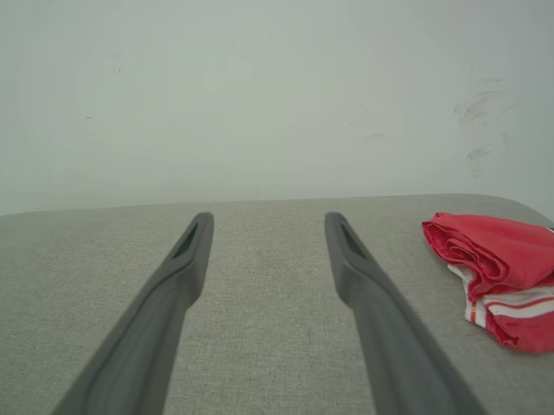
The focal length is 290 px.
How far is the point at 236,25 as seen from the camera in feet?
1.76

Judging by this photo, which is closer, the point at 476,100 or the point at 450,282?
the point at 450,282

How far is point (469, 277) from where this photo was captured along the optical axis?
26.6cm

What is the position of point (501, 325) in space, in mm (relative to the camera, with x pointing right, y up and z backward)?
(177, -93, -223)

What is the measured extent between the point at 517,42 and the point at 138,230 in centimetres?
73.7

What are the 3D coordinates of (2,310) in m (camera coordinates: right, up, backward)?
(-0.299, -0.113, -0.283)

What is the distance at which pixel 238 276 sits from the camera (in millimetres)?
306

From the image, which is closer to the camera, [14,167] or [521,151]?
[521,151]

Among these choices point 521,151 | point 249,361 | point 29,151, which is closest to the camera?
point 249,361

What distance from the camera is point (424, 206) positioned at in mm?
442

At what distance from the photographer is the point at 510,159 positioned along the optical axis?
1.942 feet

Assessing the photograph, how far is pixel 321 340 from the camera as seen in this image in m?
0.23

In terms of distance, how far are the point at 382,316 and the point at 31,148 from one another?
3.048ft

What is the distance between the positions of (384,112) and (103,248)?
56.2 centimetres

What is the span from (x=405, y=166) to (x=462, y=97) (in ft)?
0.55

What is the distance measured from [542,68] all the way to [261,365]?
70.1cm

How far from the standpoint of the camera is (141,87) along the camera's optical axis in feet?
1.97

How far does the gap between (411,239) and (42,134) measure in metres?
0.85

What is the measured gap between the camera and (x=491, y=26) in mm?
497

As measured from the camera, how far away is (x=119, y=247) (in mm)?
379

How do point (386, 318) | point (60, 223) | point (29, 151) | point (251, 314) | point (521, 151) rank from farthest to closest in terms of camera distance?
point (29, 151), point (521, 151), point (60, 223), point (251, 314), point (386, 318)

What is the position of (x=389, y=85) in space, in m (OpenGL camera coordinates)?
(0.220, 0.242, -0.556)

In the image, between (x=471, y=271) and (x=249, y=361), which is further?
(x=471, y=271)
